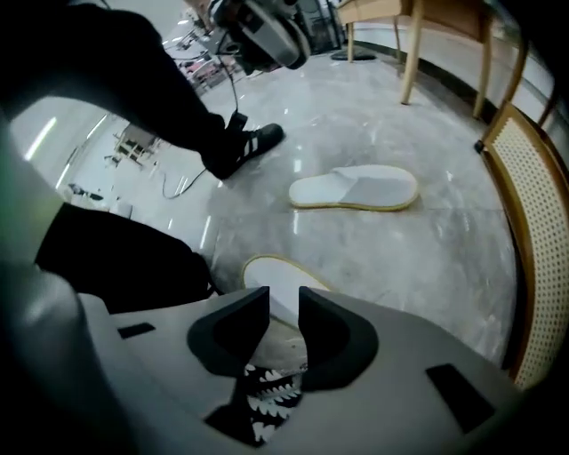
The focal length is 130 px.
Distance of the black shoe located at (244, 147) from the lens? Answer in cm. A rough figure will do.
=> Roughly 37 centimetres from the viewpoint.
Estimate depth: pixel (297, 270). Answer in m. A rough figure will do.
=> Looks like 0.24 metres.
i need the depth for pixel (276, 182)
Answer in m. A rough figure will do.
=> That's 0.34 metres.
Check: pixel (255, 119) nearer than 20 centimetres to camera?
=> no
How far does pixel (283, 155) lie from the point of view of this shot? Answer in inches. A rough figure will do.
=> Roughly 15 inches.
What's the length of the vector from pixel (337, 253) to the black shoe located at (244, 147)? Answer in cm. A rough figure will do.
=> My estimate is 39 centimetres.
